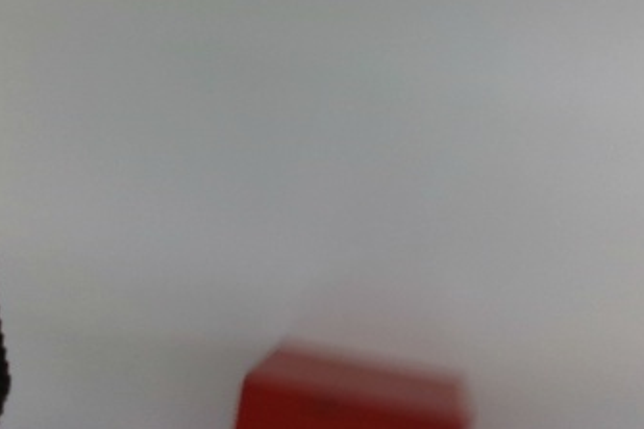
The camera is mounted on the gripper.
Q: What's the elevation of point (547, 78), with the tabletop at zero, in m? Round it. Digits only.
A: 0.00
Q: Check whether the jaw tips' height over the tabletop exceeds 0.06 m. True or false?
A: True.
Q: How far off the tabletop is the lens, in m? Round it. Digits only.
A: 0.25
